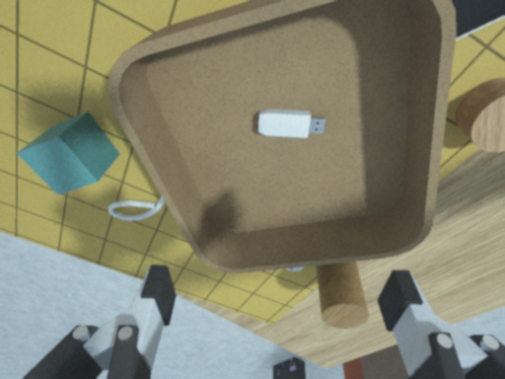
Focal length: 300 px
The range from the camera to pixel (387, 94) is 22.0 cm.
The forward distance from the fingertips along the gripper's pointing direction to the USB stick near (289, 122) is 13.4 cm.
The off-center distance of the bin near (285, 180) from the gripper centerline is 1.6 cm to the right.
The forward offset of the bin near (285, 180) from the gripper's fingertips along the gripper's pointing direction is 14.2 cm.
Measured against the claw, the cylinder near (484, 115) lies right.
